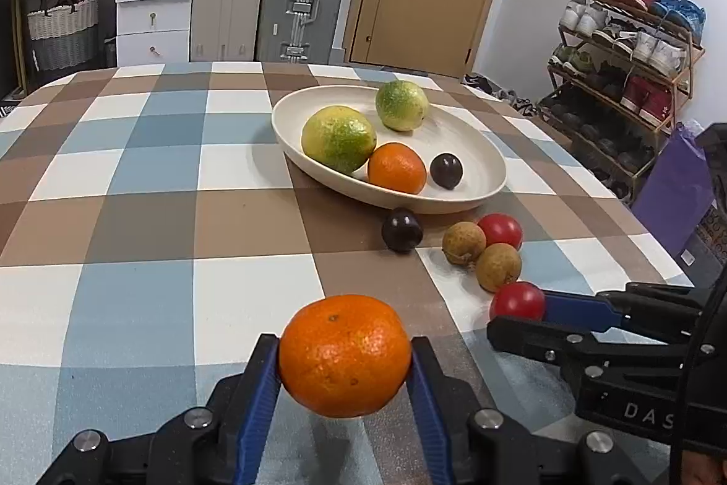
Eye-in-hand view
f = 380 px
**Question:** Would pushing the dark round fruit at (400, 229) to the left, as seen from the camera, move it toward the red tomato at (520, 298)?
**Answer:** no

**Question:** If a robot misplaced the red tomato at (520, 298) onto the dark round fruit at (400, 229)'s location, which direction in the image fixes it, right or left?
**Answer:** right

